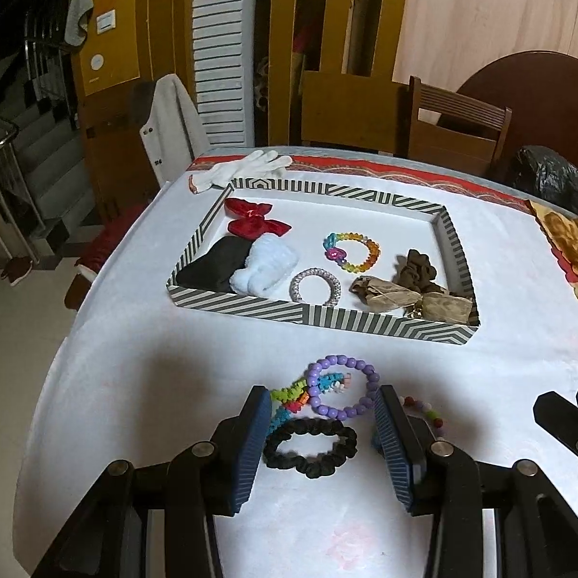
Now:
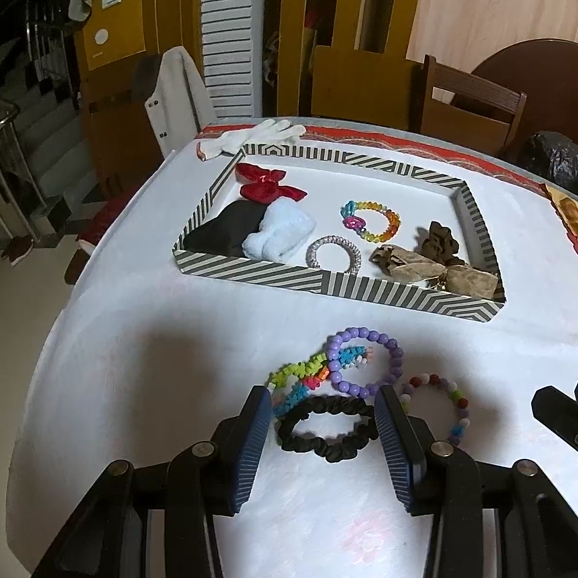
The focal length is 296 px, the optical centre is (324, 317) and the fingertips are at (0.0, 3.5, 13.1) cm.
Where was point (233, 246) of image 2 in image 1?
[221, 282]
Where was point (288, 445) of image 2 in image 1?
[272, 463]
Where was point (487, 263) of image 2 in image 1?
[464, 287]
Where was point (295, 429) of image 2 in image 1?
[279, 449]
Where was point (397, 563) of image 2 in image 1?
[378, 571]
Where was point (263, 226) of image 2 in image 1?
[248, 262]
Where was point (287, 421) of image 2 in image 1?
[271, 441]
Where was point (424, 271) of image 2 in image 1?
[400, 300]
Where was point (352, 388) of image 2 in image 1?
[330, 411]
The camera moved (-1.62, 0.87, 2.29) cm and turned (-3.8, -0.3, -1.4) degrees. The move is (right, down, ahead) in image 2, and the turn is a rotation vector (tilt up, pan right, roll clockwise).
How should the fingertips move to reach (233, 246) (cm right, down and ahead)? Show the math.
In image 1: (221, 282)
Lens distortion: too large to triangulate
Depth ≈ 24.7 cm
Right of the camera ≈ -8.1 cm
Down from the camera ≈ -6.3 cm
From the fingertips = (right, down, depth) − fingertips = (-8.1, -6.3, 24.7) − (0.0, 3.5, 13.1) = (-8.1, -9.8, 11.6) cm
Between the fingers? no
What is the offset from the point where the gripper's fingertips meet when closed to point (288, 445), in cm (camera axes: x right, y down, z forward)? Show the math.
In image 1: (272, 463)
Lens distortion: too large to triangulate
Depth ≈ 20.1 cm
Right of the camera ≈ -2.7 cm
Down from the camera ≈ 9.4 cm
From the fingertips = (right, down, depth) − fingertips = (-2.7, 9.4, 20.1) − (0.0, 3.5, 13.1) = (-2.7, 5.9, 7.0) cm
Between the fingers? no
